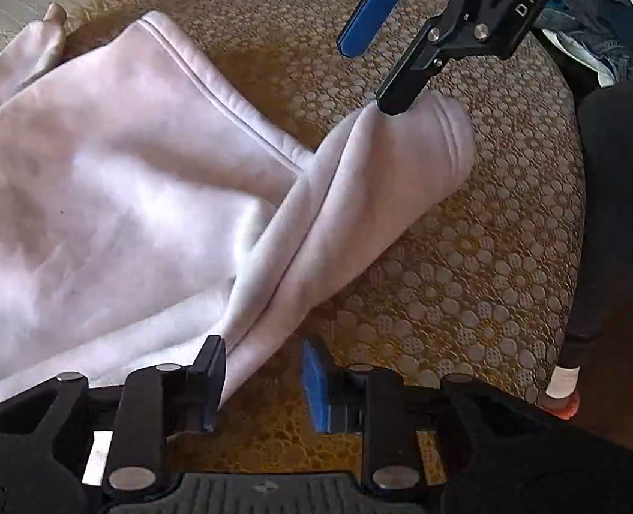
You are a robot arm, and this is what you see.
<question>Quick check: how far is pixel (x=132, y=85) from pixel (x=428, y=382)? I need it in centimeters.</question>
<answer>approx 35.6cm</answer>
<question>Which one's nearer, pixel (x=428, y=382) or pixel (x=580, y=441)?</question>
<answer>Pixel (x=580, y=441) sits closer.</answer>
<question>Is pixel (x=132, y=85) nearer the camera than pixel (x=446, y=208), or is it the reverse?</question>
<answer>Pixel (x=446, y=208) is the nearer one.</answer>
